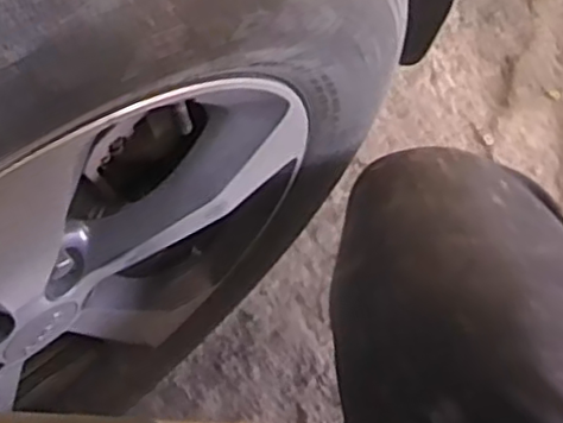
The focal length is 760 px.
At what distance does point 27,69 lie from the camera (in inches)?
10.25

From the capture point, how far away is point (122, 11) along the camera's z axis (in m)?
0.280

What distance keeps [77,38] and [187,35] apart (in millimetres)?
58

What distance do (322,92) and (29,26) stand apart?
11.61 inches

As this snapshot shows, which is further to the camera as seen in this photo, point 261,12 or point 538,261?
point 538,261

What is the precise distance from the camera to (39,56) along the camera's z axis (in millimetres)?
261

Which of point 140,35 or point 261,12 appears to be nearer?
point 140,35

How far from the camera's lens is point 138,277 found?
2.169 feet

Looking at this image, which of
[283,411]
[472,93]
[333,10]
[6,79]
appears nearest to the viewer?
[6,79]

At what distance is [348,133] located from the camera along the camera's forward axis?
627 millimetres

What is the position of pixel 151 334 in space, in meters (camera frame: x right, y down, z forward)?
(-0.129, 0.122, 0.740)

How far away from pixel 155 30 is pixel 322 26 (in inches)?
5.28

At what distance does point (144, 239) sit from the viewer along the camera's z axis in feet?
1.757

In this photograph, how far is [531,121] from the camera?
3.630 feet

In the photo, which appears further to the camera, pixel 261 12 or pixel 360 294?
pixel 360 294

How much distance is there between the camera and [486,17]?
117.6 cm

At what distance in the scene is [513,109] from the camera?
3.644 feet

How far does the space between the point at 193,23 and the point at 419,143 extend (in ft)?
2.567

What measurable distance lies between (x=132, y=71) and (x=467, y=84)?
34.75 inches

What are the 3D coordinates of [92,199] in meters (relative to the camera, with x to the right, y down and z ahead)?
(-0.146, -0.010, 0.572)

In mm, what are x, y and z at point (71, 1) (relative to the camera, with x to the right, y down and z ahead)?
(-74, -74, 262)

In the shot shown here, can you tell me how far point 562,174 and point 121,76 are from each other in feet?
2.930

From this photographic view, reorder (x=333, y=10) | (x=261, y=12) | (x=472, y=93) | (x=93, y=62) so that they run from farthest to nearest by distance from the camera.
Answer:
(x=472, y=93)
(x=333, y=10)
(x=261, y=12)
(x=93, y=62)
